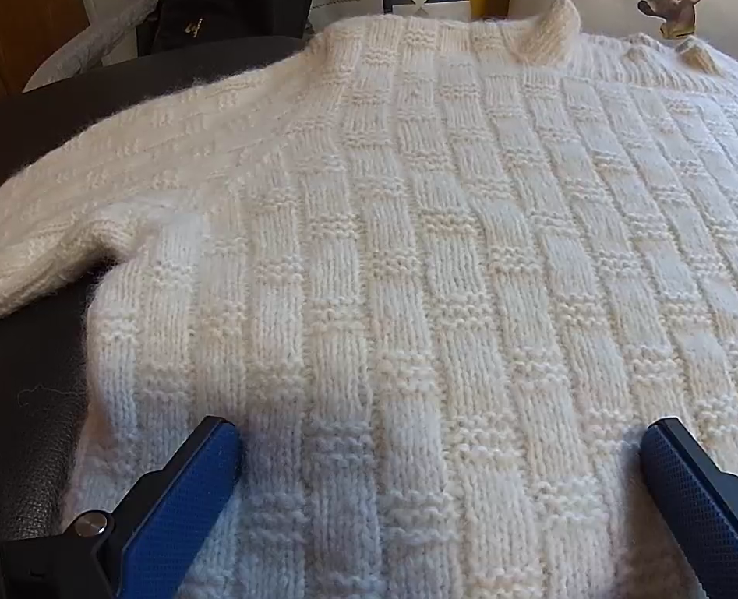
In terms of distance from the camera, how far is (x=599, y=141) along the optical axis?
178mm

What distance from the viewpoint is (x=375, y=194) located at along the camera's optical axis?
6.43 inches

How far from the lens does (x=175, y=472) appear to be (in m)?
0.086

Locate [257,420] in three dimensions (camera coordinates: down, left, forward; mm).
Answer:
(29, 27, 112)

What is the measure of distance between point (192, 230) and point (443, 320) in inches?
3.49

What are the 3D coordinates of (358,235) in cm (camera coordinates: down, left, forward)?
(-2.0, 0.3, 15.2)

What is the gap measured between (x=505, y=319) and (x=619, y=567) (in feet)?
0.233

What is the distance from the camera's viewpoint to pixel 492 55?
0.229m

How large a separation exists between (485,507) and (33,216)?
227mm

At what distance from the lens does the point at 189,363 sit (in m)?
0.121

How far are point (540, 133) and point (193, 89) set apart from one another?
182 mm

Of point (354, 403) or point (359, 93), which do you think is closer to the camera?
point (354, 403)

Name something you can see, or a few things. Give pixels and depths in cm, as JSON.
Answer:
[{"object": "cream knitted sweater", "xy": [487, 249], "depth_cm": 14.3}]

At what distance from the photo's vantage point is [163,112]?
0.727 ft

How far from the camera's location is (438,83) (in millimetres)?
214

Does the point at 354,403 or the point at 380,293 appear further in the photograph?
the point at 380,293

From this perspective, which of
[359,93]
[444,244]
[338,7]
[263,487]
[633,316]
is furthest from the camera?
[338,7]

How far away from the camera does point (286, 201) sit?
0.164 meters
